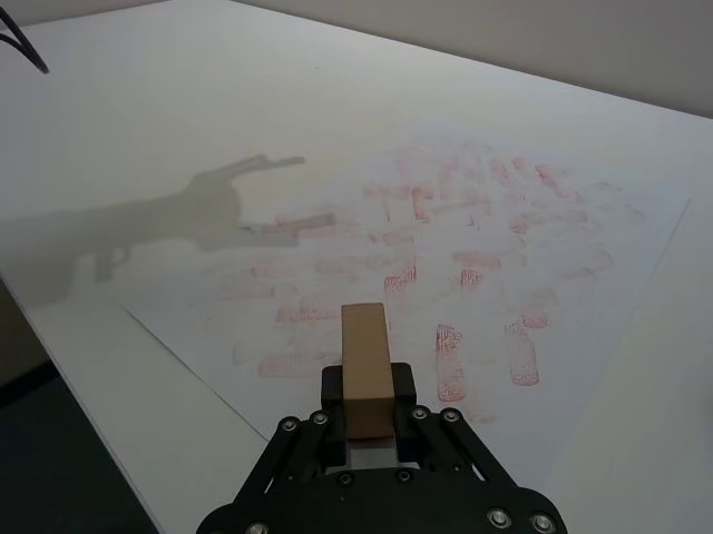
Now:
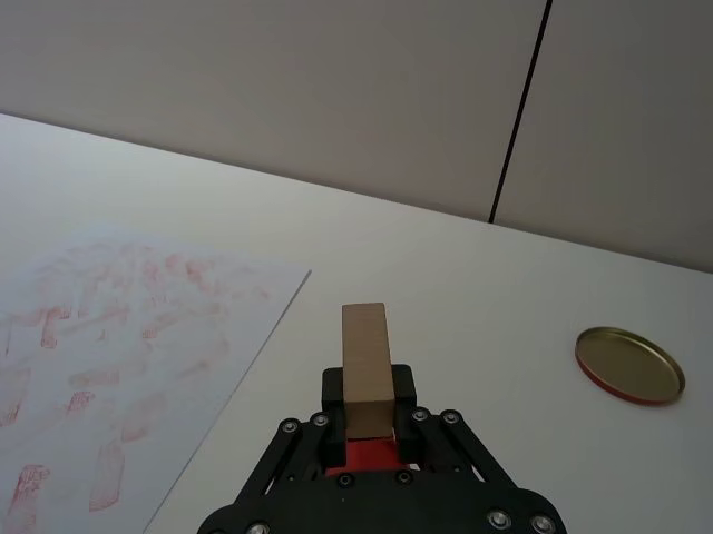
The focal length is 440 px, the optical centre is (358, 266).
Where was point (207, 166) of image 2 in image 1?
[521, 77]
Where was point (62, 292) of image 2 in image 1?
[420, 174]
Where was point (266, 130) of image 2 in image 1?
[595, 41]
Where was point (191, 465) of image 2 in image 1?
[608, 370]
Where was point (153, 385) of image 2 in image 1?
[539, 279]
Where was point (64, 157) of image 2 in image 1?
[379, 58]
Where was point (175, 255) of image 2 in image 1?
[521, 157]
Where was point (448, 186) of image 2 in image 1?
out of view
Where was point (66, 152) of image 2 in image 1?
[379, 55]
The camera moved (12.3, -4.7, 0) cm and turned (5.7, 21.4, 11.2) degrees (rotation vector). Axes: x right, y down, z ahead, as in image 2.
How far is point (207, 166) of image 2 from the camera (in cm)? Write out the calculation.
Match in image 1: (521, 77)
Lens distortion: small
Corrected for the turn = (521, 77) rotated by (-5.7, -21.4, -11.2) degrees = (316, 125)
Disparity in x = 316 - 207 = 109 px
Pixels from centre = 316 - 358 = -42 px
Depth = (focal length * move right - pixels from centre * move ahead) / disparity = (440 * 12.3 - (-42) * 0) / 109 = (5412 - 0) / 109 = 5412 / 109 = 49.7 cm
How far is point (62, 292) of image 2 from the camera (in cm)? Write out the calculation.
Match in image 1: (420, 174)
Lens distortion: small
Corrected for the turn = (420, 174) rotated by (-5.7, -21.4, -11.2) degrees = (239, 223)
Disparity in x = 239 - 62 = 177 px
Pixels from centre = 239 - 358 = -119 px
Depth = (focal length * move right - pixels from centre * move ahead) / disparity = (440 * 12.3 - (-119) * 0) / 177 = (5412 - 0) / 177 = 5412 / 177 = 30.6 cm
